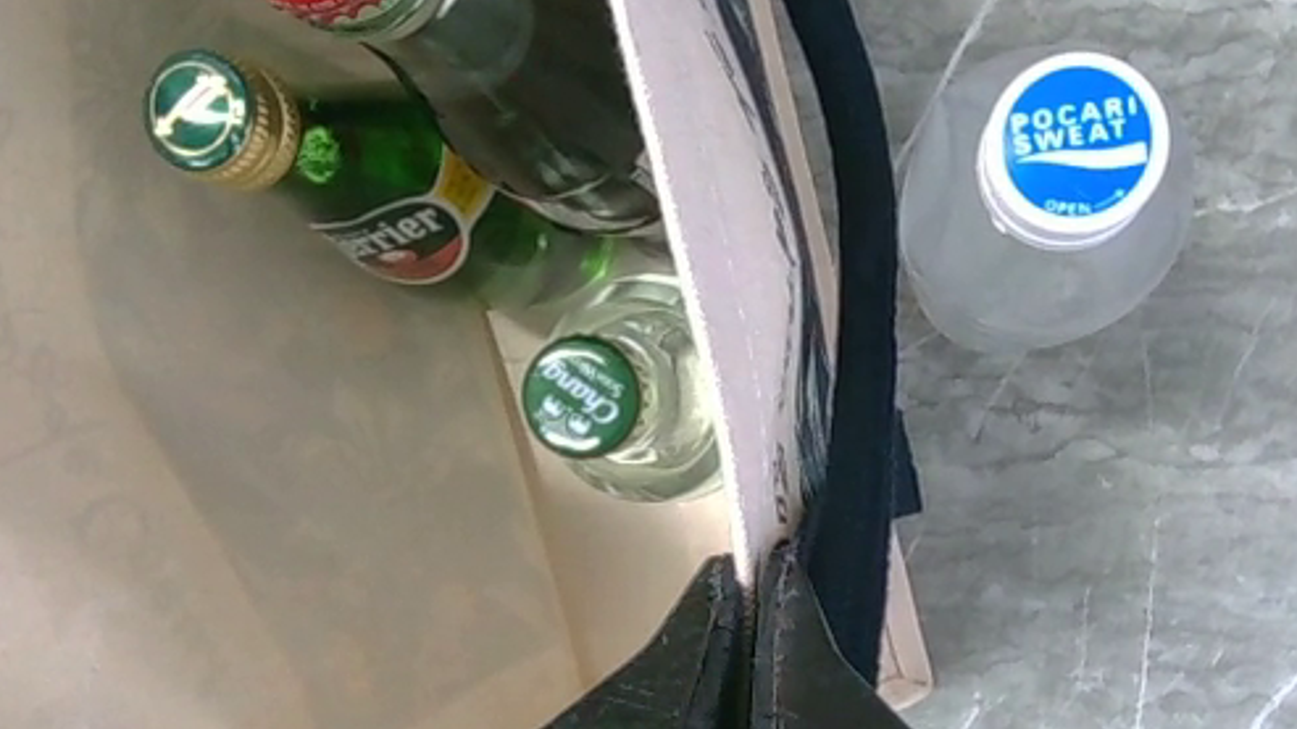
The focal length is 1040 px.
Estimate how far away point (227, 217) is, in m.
0.296
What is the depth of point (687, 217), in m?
0.131
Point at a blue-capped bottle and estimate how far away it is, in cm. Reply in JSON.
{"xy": [1048, 172], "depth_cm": 17.0}
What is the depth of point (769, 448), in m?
0.147
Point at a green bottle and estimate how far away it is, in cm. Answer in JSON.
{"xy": [364, 164], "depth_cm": 25.2}
